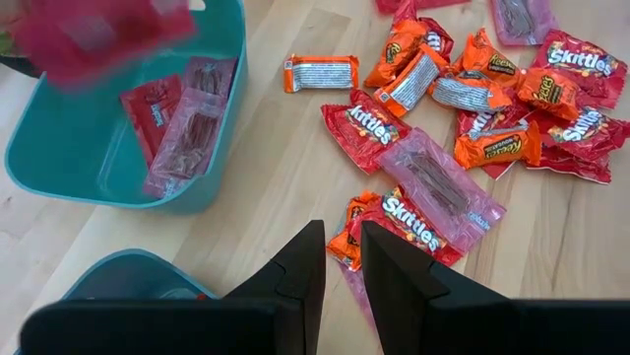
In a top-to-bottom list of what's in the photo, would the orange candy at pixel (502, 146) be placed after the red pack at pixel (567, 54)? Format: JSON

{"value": "yes"}

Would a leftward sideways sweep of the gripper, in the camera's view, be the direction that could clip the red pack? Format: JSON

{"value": "no"}

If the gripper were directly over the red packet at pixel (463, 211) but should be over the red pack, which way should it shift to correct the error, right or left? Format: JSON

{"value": "right"}

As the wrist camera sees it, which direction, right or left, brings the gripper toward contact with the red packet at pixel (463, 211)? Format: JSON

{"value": "right"}

